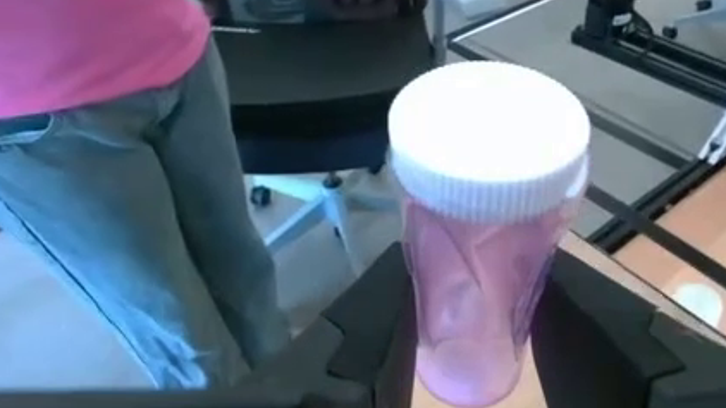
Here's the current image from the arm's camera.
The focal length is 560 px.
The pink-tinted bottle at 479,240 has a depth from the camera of 2.8 inches.
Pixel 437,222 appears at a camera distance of 2.8 inches.
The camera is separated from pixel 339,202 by 61.6 inches.
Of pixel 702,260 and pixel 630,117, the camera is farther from pixel 630,117.
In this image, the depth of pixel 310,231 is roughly 66.6 inches.
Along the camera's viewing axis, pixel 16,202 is 29.3 inches out.
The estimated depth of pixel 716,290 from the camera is 17.1 inches.
